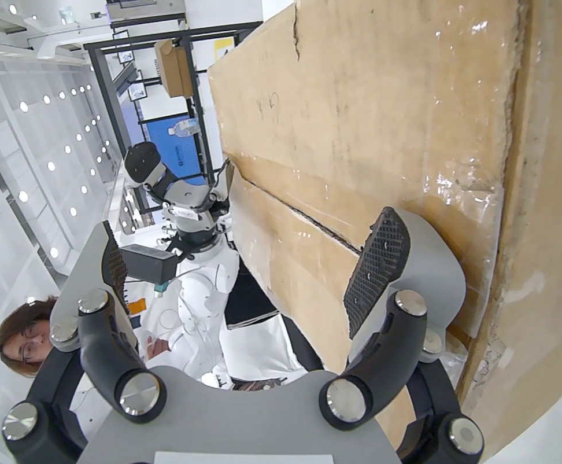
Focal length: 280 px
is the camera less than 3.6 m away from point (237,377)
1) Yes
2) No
1

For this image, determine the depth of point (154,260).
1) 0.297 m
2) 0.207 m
1

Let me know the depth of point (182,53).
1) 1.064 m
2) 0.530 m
1

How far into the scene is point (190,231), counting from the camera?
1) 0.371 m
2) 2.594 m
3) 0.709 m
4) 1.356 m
1

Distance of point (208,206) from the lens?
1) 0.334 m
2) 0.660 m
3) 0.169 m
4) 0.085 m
1

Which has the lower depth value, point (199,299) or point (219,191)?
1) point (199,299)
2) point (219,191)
2

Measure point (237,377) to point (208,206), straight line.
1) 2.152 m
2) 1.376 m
2

